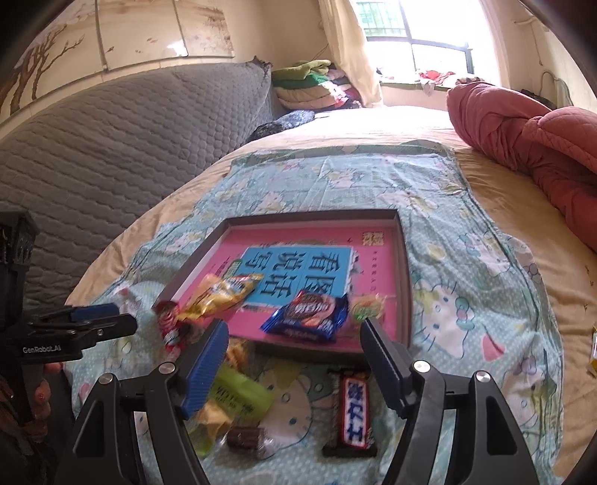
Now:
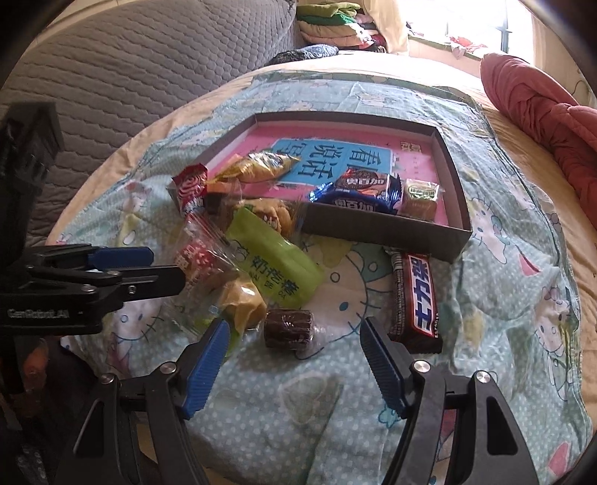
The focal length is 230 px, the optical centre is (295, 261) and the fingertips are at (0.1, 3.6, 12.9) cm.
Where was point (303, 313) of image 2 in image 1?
[253, 432]
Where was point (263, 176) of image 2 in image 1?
[225, 306]
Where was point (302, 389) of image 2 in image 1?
[257, 482]
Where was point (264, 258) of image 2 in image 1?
[225, 387]
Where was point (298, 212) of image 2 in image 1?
[249, 350]
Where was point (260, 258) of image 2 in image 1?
[222, 388]
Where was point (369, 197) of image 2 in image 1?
[311, 328]
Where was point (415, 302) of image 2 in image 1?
[346, 422]
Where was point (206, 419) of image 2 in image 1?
out of view
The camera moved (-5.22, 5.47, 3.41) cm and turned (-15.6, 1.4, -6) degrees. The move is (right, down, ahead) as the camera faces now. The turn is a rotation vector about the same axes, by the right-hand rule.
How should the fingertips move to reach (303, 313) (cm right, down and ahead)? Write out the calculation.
Same point in image 1: (253, 432)
Lens distortion: too large to triangulate
Depth ≈ 13.5 cm
Right of the camera = (x − centre x) × depth ÷ focal length = (303 − 295) × 13.5 ÷ 230 = 0.5 cm
Down from the camera = (y − centre y) × depth ÷ focal length = (313 − 261) × 13.5 ÷ 230 = 3.1 cm
From the fingertips = (right, down, depth) − fingertips = (0.5, 3.1, 13.5) − (0.1, 3.6, 12.9) = (0.4, -0.5, 0.6) cm
Between the fingers? maybe
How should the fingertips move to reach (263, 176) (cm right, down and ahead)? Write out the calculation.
Same point in image 1: (225, 306)
Lens distortion: too large to triangulate
Depth ≈ 20.4 cm
Right of the camera ≈ -3.1 cm
Down from the camera ≈ -8.0 cm
From the fingertips = (right, down, depth) − fingertips = (-3.1, -8.0, 20.4) − (0.1, 3.6, 12.9) = (-3.2, -11.6, 7.5) cm
Between the fingers? no
